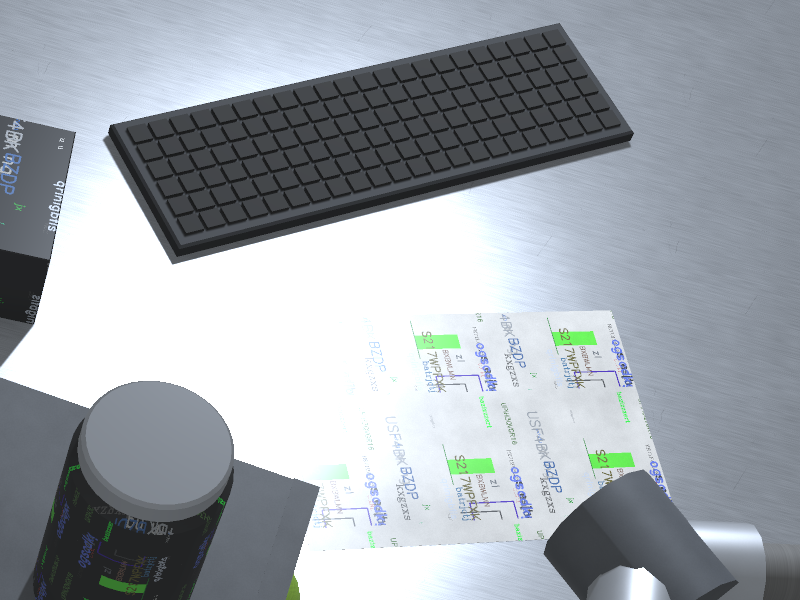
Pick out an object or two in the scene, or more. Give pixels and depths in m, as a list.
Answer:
- keyboard (366, 137): 2.148 m

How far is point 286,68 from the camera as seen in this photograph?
219.1 centimetres

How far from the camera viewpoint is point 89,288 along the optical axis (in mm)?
1999

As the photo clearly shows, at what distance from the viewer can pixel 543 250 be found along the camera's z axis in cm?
214.2

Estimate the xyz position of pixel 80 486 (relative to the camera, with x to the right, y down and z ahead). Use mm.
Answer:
(-160, 94, 1319)

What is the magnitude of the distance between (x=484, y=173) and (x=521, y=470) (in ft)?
0.94

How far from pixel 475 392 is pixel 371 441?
0.337 feet

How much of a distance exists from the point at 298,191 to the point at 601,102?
0.30m

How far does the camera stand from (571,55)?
2.26 m

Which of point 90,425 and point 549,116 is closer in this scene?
point 90,425

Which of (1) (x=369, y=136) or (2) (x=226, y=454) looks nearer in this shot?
(2) (x=226, y=454)

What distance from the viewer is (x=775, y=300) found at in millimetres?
2175

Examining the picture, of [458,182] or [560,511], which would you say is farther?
[458,182]

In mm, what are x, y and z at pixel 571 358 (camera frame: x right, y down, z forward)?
(136, 46, 2080)

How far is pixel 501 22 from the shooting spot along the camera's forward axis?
229.0 cm

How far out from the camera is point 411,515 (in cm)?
194.9

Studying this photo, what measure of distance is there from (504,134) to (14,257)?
0.48m

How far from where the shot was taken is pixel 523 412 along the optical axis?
203.5 centimetres
